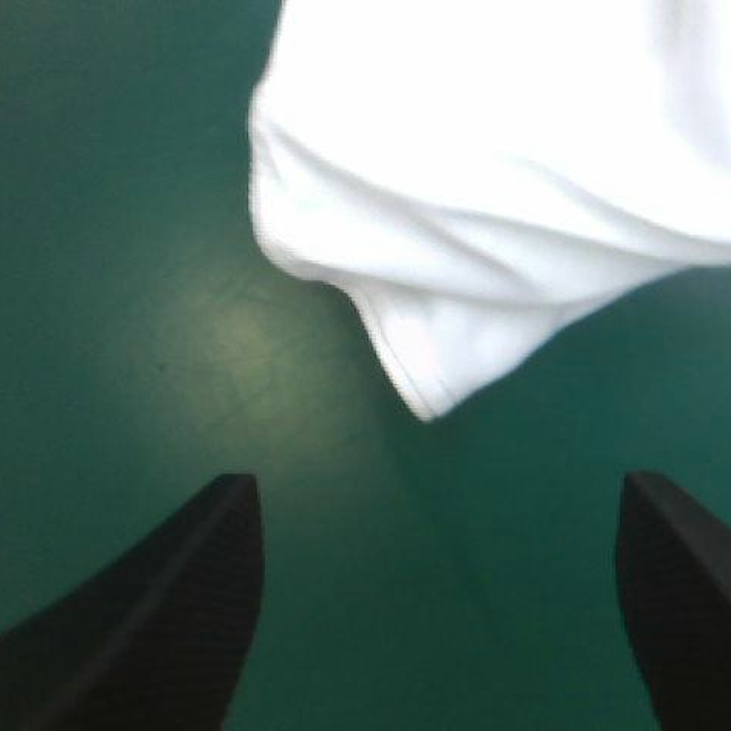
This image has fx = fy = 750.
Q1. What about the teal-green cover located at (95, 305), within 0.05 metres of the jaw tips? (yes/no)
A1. No.

